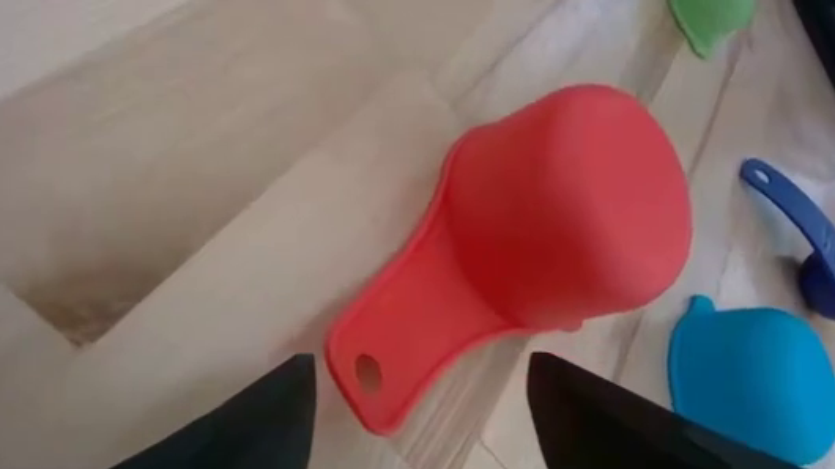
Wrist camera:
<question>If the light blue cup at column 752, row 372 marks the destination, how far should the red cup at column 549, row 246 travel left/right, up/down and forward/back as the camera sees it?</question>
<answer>right by 3.9 inches, down by 1.7 inches and forward by 2.3 inches</answer>
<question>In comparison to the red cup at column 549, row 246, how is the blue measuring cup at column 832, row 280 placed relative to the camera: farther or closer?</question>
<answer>farther</answer>
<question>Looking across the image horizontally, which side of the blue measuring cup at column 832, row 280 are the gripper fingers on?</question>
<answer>left</answer>
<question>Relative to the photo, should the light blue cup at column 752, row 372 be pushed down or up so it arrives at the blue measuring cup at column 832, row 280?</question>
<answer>up</answer>
